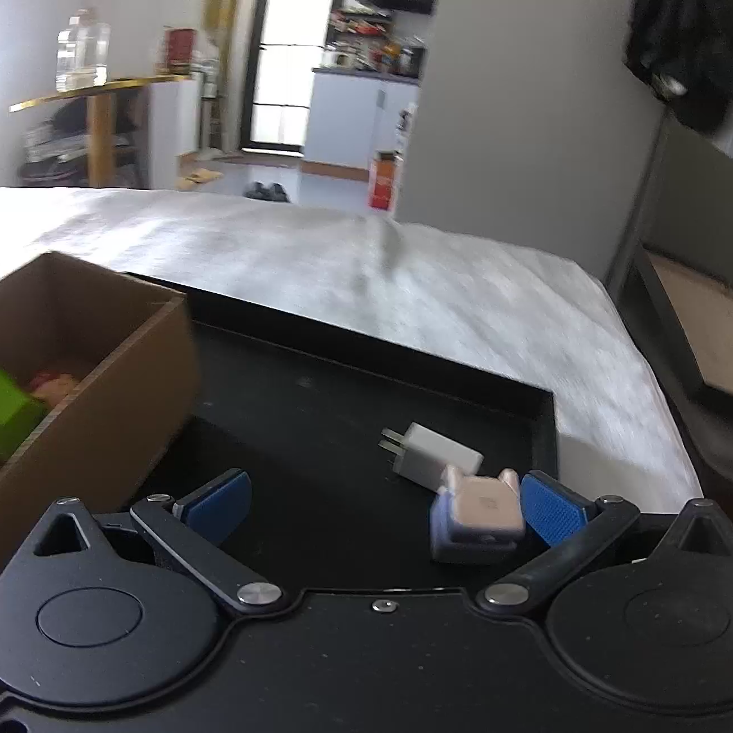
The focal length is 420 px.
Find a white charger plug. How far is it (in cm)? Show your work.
Position in the image: (438, 454)
Opposite edges: (415, 482), (438, 433)
Span in pixels = √((438 - 415)² + (482 - 433)²) = 54 px
Real span ≈ 3.5 cm
Distance from the camera = focal length × real span / span in pixels = 420 × 3.5 / 54 = 27.2 cm
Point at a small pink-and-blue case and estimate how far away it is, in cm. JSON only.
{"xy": [477, 519], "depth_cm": 20.8}
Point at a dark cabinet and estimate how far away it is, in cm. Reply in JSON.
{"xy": [723, 350], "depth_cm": 50.6}
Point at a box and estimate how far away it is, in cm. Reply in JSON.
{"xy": [108, 389], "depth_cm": 17.2}
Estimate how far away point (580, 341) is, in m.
0.456
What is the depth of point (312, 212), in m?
0.679
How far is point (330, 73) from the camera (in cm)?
223.7
